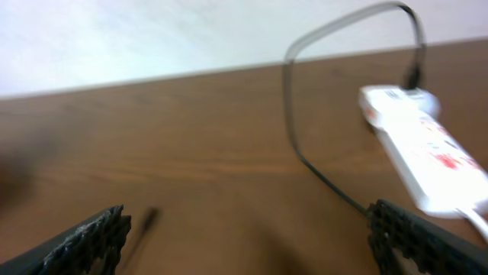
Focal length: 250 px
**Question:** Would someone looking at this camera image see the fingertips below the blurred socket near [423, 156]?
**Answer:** yes

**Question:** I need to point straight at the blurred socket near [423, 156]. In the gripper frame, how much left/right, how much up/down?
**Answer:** 18.5 cm right, 5.1 cm down

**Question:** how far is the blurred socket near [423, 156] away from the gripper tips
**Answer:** approx. 24.3 cm

